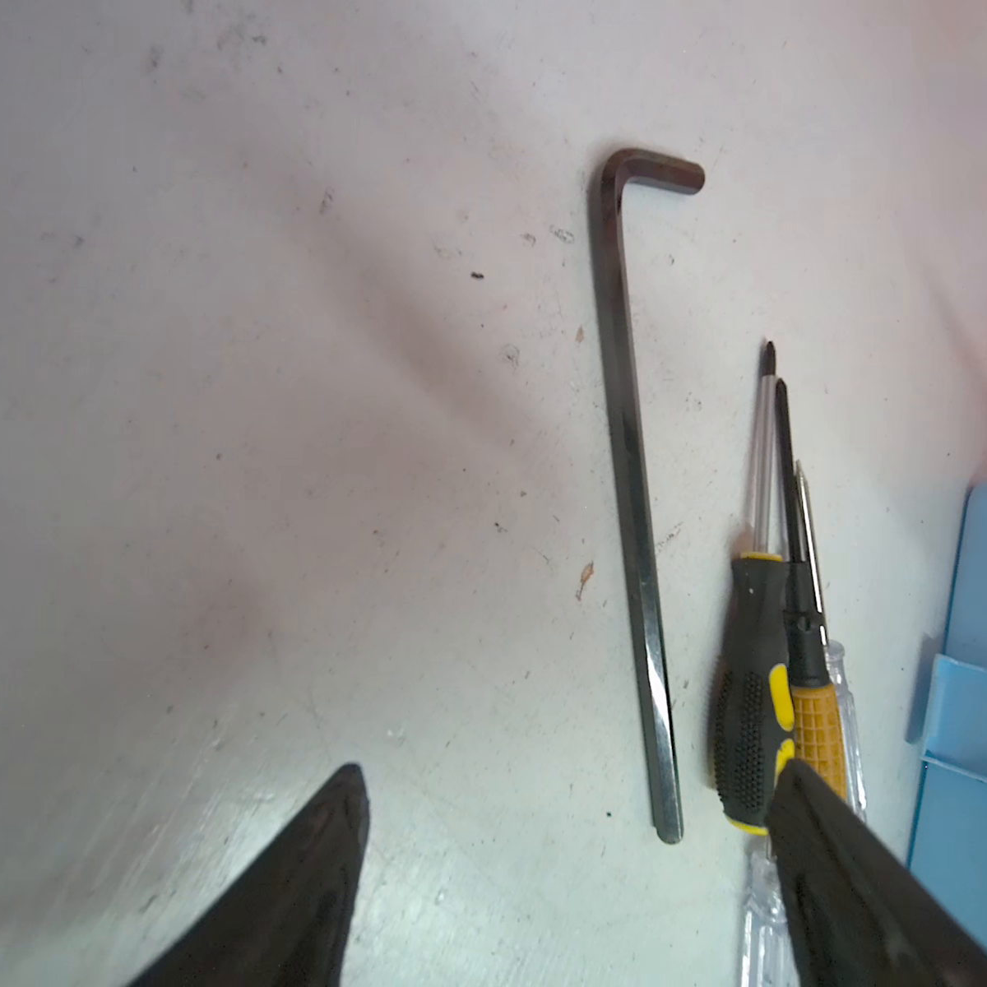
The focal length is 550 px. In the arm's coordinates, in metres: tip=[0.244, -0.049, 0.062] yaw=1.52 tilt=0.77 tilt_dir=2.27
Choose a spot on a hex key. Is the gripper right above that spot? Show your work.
Hex key: pixel (668, 173)
Spot straight below the gripper: (437, 706)
Offset right in the picture ≈ 0.072 m
Offset up in the picture ≈ 0.145 m
Picture right, in the arm's axes = (cos(yaw), sin(yaw)) = (cos(1.52), sin(1.52)) = (0.051, 0.999)
Picture up, in the arm's axes = (-sin(yaw), cos(yaw)) = (-0.999, 0.051)
Move = offset right × picture right + offset up × picture up = 0.072 × (0.051, 0.999) + 0.145 × (-0.999, 0.051) = (-0.141, 0.079) m
Target = tip + move = (0.244, -0.049) + (-0.141, 0.079) = (0.103, 0.030) m
Distance to move = √((-0.141)² + 0.079²) = 0.162 m
Lined up (within 0.02 m)? 0.162 ≥ 0.02, so no
